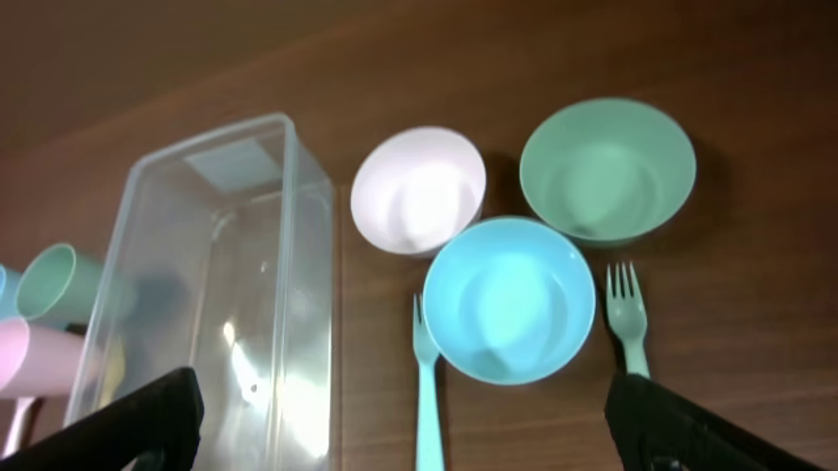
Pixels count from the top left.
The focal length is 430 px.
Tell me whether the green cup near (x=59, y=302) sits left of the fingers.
yes
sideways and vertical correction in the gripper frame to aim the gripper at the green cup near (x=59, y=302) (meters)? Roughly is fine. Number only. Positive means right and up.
(-0.33, -0.15)
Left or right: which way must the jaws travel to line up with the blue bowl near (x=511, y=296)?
right
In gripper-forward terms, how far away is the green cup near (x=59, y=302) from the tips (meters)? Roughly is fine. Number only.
0.25
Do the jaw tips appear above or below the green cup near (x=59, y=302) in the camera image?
below
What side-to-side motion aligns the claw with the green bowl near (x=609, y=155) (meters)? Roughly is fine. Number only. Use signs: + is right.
0.17
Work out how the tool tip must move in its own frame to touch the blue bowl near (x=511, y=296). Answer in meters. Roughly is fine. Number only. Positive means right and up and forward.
(0.08, -0.12, 0.22)
